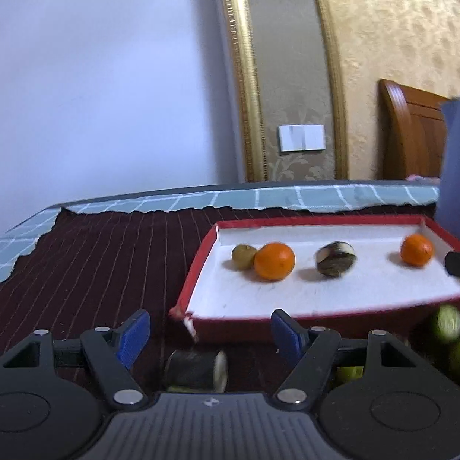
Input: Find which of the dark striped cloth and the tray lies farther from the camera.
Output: the dark striped cloth
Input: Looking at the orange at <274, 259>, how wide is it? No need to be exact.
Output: I'd put it at 4 cm.
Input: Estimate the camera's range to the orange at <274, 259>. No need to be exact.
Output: Its depth is about 28 cm.
